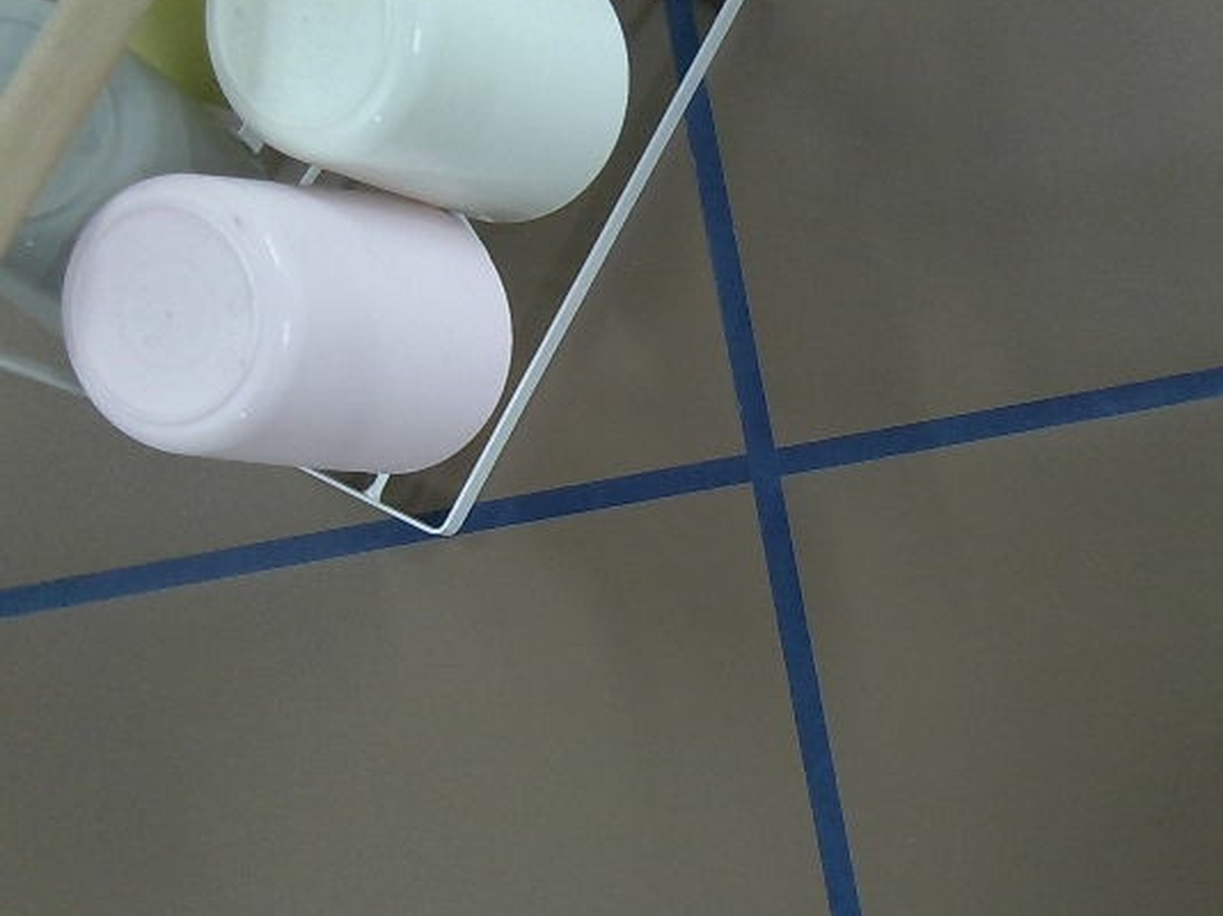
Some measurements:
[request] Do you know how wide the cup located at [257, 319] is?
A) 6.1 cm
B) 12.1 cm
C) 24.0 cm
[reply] A)
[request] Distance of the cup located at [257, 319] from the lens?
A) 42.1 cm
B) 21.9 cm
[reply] B)
